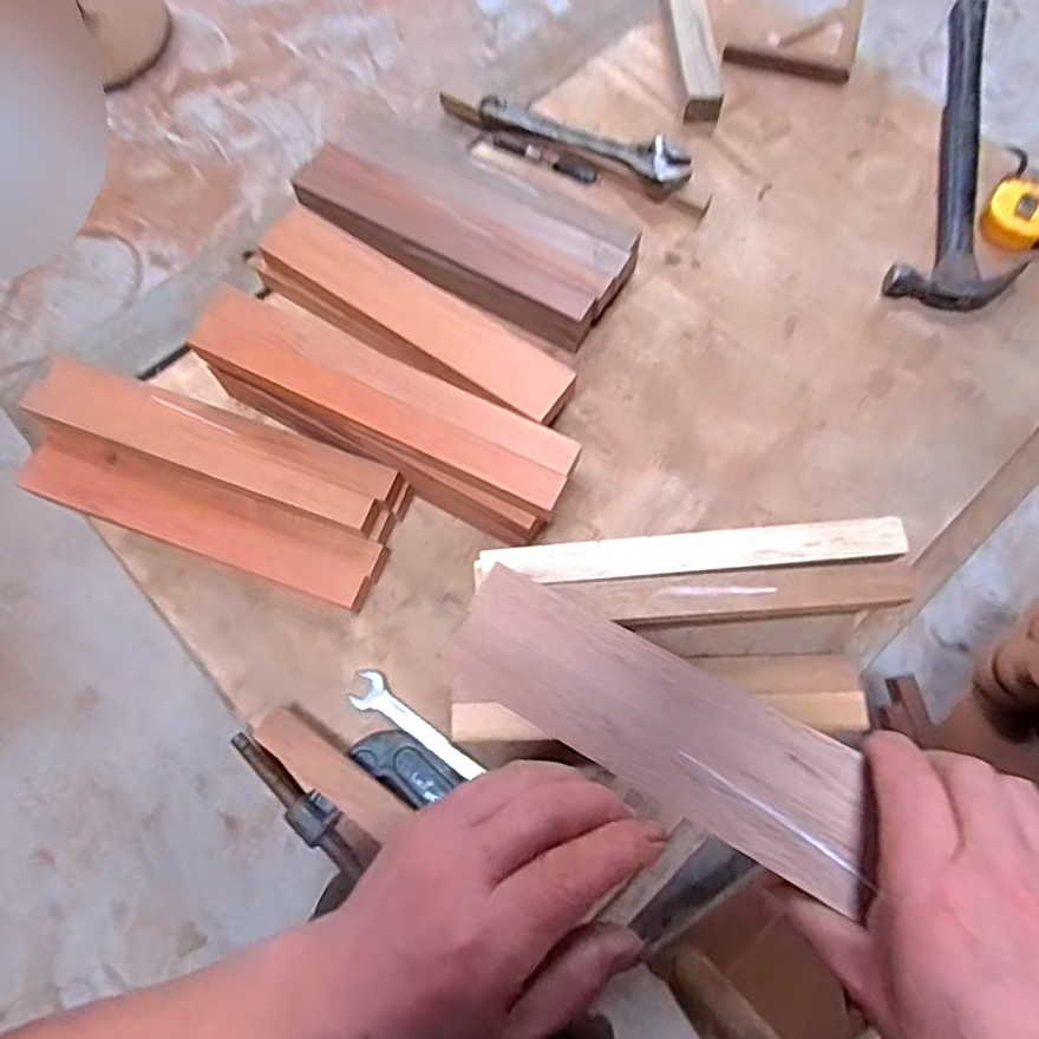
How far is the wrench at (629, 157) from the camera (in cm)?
75.6
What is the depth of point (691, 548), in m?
0.537
